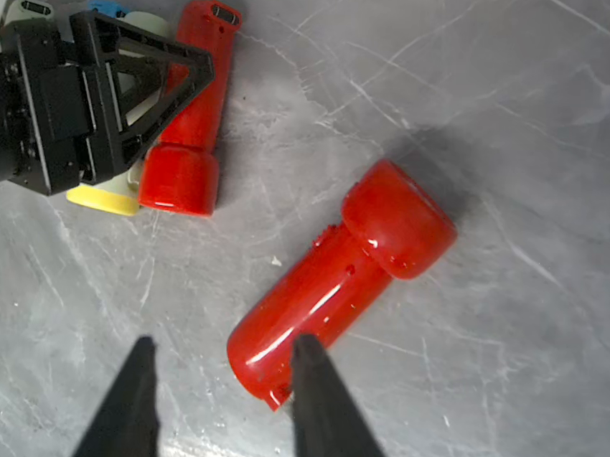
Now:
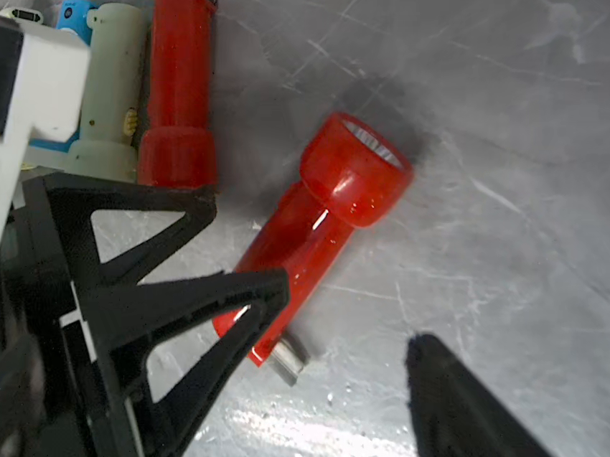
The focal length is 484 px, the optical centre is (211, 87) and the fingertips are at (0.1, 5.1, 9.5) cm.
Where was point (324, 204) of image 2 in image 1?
[365, 250]
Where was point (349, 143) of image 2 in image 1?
[400, 192]
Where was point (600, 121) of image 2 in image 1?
out of view
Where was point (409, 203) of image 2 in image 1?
[445, 260]
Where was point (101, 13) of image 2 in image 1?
[128, 20]
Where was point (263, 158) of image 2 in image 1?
[290, 192]
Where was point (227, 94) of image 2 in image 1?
[257, 122]
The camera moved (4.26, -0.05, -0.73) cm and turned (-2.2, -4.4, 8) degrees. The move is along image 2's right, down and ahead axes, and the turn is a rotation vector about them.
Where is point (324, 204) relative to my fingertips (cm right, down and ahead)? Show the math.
In image 1: (365, 250)
Lens distortion: small
Without the rotation = (365, 250) rotated by (2.2, 4.4, -8) degrees = (425, 208)
Shift in x = 425 - 324 = 101 px
Pixels from centre = 425 - 211 = 214 px
Depth = (focal length · move right - pixels from centre · move ahead) / shift = (484 · 4.26 - 214 · (-0.73)) / 101 = (2061.84 - (-156.22)) / 101 = 2218.06 / 101 = 22.0 cm
Right of the camera ≈ 5.1 cm
Down from the camera ≈ 5.0 cm
Offset = (right, down, depth) - fingertips = (5.1, 5.0, 22.0) - (0.1, 5.1, 9.5) = (5.0, -0.1, 12.5) cm
Between the fingers? no
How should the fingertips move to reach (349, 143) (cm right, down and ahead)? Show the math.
In image 1: (400, 192)
Lens distortion: small
Without the rotation = (400, 192) rotated by (2.2, 4.4, -8) degrees = (455, 145)
Shift in x = 455 - 349 = 106 px
Pixels from centre = 455 - 211 = 244 px
Depth = (focal length · move right - pixels from centre · move ahead) / shift = (484 · 4.26 - 244 · (-0.73)) / 106 = (2061.84 - (-178.12)) / 106 = 2239.96 / 106 = 21.1 cm
Right of the camera = (x - centre x) · depth / focal length = (349 - 211) · 21.1 / 484 = 6.0 cm
Down from the camera = (y - centre y) · depth / focal length = (143 - 87) · 21.1 / 484 = 2.4 cm
Offset = (right, down, depth) - fingertips = (6.0, 2.4, 21.1) - (0.1, 5.1, 9.5) = (5.9, -2.7, 11.6) cm
Between the fingers? no
